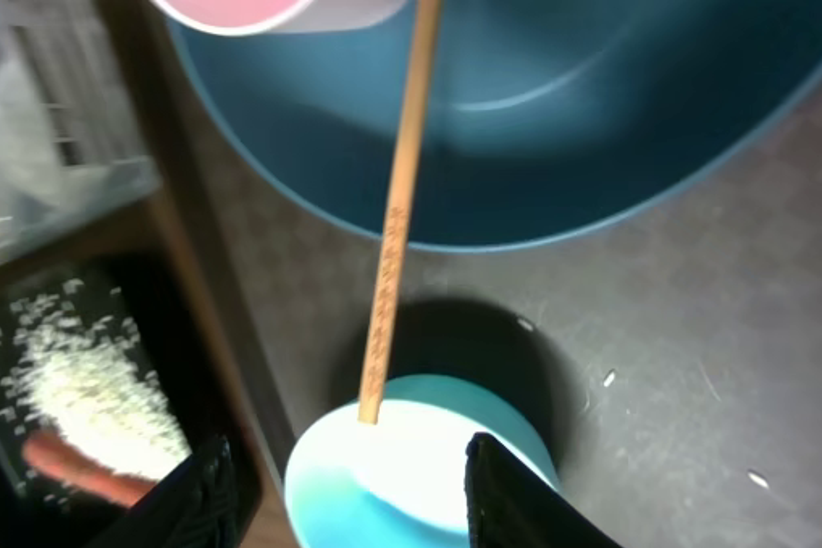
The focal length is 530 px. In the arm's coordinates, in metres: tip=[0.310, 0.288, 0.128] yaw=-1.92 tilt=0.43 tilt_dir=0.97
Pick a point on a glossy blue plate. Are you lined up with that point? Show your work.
Glossy blue plate: at (599, 96)
Where the gripper would land: (477, 276)
Error right in the image ≈ 0.034 m
Error up in the image ≈ 0.069 m
Image right, in the arm's axes = (cos(yaw), sin(yaw)) = (cos(-1.92), sin(-1.92)) = (-0.342, -0.940)
Image up, in the arm's axes = (-sin(yaw), cos(yaw)) = (0.940, -0.342)
Move = error right × image right + error up × image up = 0.034 × (-0.342, -0.940) + 0.069 × (0.940, -0.342) = (0.053, -0.056) m
Goal = tip + move = (0.310, 0.288) + (0.053, -0.056) = (0.363, 0.232) m
Distance to move = √(0.053² + (-0.056)²) = 0.077 m
Lined up (within 0.02 m)? 0.077 ≥ 0.02, so no
